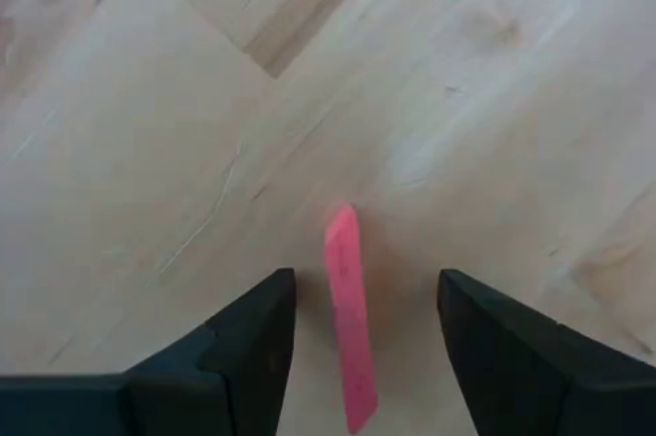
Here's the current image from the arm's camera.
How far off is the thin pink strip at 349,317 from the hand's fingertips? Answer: 0.015 metres.
